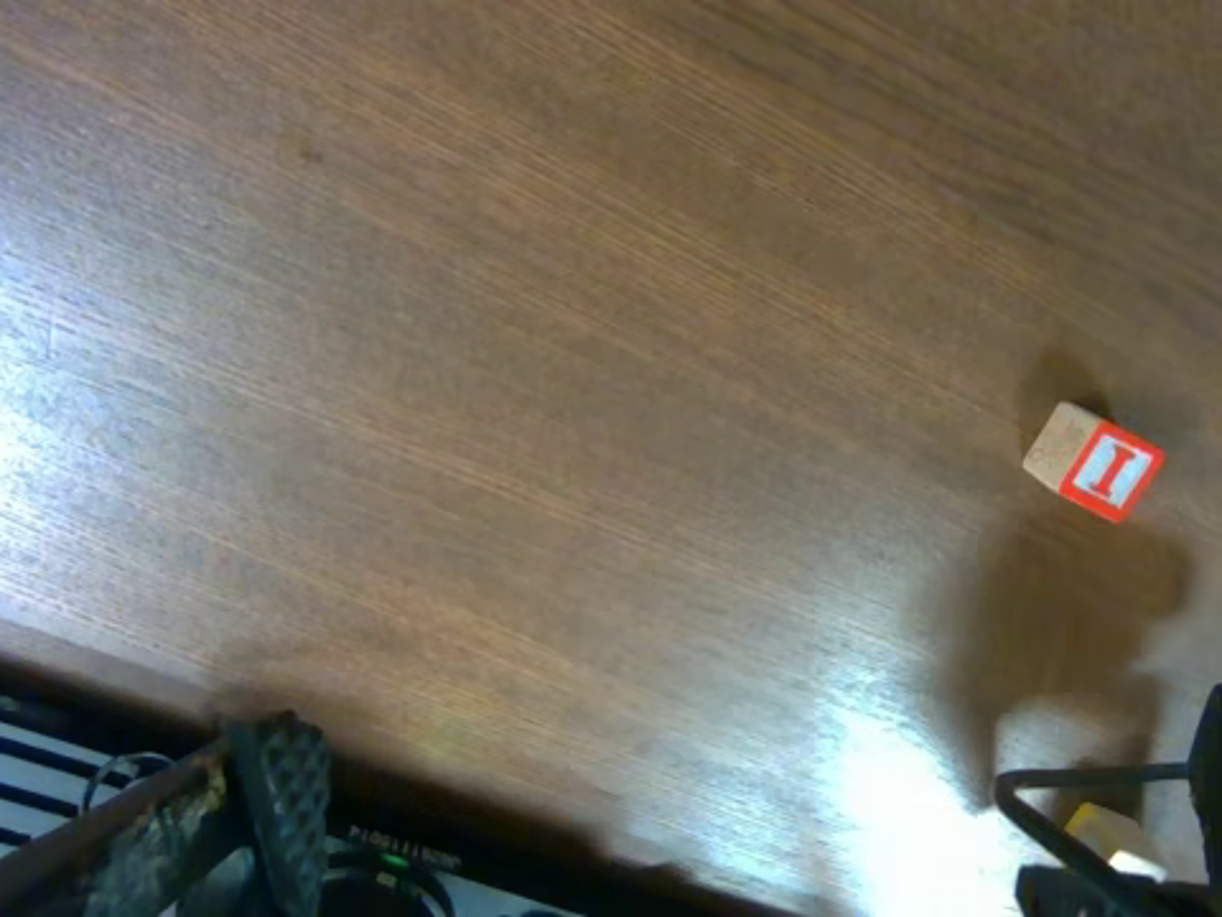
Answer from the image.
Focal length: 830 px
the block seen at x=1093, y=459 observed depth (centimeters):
29.3
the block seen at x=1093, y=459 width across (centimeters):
4.1
